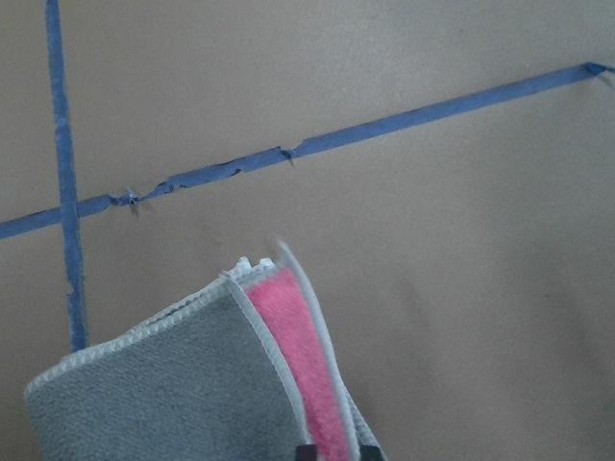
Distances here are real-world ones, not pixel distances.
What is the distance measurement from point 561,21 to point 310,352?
244 mm

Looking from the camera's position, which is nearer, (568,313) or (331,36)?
(568,313)

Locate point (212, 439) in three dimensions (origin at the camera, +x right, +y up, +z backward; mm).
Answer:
(-43, -93, -201)

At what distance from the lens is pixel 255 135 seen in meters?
0.260

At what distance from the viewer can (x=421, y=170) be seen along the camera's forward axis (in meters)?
0.244

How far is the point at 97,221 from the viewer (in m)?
0.252

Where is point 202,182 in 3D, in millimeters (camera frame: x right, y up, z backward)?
(-60, 28, -254)

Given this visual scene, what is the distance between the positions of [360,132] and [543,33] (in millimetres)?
126

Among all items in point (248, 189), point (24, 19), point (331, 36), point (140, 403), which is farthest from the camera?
point (24, 19)

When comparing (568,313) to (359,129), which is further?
(359,129)

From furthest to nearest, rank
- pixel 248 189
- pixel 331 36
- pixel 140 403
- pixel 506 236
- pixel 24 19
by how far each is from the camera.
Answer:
pixel 24 19 > pixel 331 36 > pixel 248 189 > pixel 506 236 > pixel 140 403

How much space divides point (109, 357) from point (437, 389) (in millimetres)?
156

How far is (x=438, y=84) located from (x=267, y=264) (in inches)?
5.68

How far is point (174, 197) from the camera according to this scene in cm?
25.2

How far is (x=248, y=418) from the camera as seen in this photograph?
0.199 m

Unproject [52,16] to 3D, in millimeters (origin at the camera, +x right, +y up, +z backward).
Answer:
(-175, 148, -304)

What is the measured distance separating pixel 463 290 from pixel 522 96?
0.119 m

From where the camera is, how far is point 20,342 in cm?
23.3

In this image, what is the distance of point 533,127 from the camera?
246mm

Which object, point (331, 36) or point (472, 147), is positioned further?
point (331, 36)

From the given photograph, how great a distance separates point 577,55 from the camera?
0.258 metres

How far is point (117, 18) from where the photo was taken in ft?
0.978

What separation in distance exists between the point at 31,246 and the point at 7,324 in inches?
1.71
